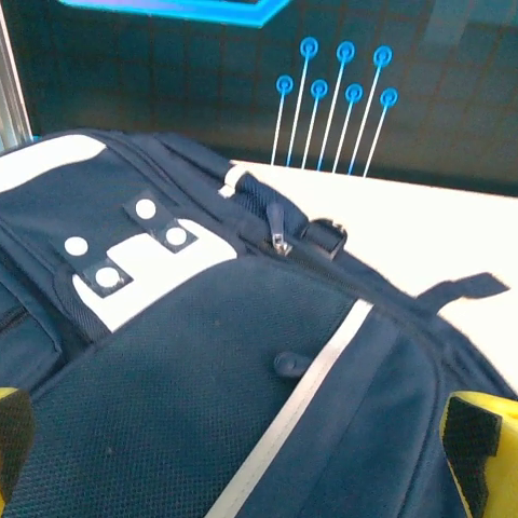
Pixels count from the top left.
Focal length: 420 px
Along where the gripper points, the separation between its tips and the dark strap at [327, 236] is 0.22m.
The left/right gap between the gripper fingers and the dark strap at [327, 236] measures 0.07m right.
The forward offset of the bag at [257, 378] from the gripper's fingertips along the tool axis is 0.10m.
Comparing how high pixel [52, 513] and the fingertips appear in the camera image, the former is lower.
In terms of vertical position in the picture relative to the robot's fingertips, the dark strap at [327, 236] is further up.
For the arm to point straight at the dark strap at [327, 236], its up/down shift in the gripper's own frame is 0.05m down.
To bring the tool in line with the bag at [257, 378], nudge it right.
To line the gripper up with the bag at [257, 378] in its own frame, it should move 0.01m right and 0.08m down.
